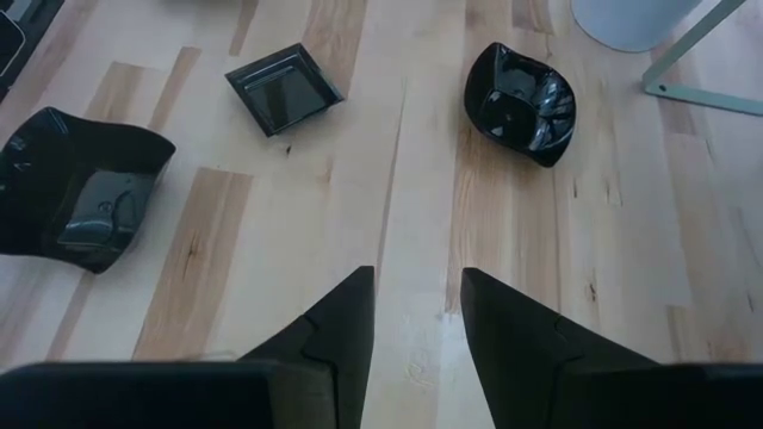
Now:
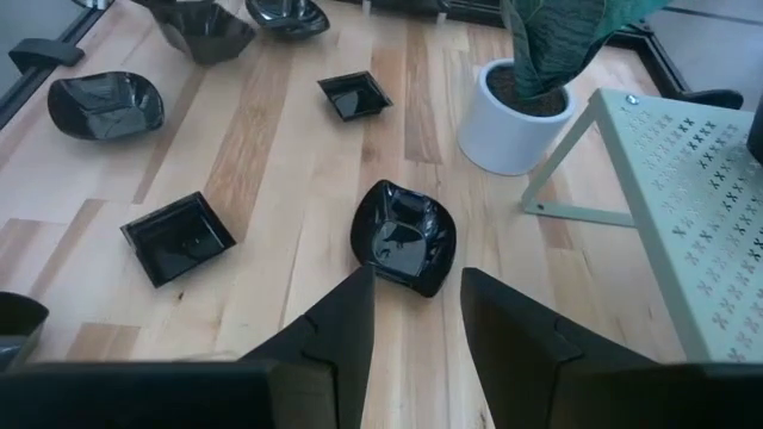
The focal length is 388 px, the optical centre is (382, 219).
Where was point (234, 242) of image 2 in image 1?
[337, 99]
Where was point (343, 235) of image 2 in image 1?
[450, 100]
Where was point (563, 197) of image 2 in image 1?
[689, 79]
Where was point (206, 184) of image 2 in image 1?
[303, 38]
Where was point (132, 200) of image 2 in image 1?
[229, 52]
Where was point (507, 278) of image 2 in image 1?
[621, 159]
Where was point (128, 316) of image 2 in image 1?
[239, 164]
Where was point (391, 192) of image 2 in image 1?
[505, 57]
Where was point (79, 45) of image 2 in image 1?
out of view
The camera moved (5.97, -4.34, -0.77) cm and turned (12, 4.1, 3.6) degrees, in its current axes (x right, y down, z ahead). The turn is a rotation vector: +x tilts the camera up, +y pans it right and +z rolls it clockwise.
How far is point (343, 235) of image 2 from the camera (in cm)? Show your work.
Same point in image 1: (450, 100)
Lens distortion: small
Without the rotation = (450, 100) rotated by (-12, -4.1, -3.6) degrees = (415, 182)
Parallax in x = 415 - 343 = 72 px
Pixels from centre = 415 - 382 = 33 px
Depth = (focal length · move right - pixels from centre · move ahead) / parallax = (388 · 5.97 - 33 · (-0.77)) / 72 = (2316.36 - (-25.41)) / 72 = 2341.77 / 72 = 32.5 cm
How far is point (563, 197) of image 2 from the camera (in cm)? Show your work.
Same point in image 1: (689, 79)
Lens distortion: small
Without the rotation = (689, 79) rotated by (-12, -4.1, -3.6) degrees = (626, 154)
Parallax in x = 626 - 563 = 63 px
Pixels from centre = 626 - 382 = 244 px
Depth = (focal length · move right - pixels from centre · move ahead) / parallax = (388 · 5.97 - 244 · (-0.77)) / 63 = (2316.36 - (-187.88)) / 63 = 2504.24 / 63 = 39.7 cm
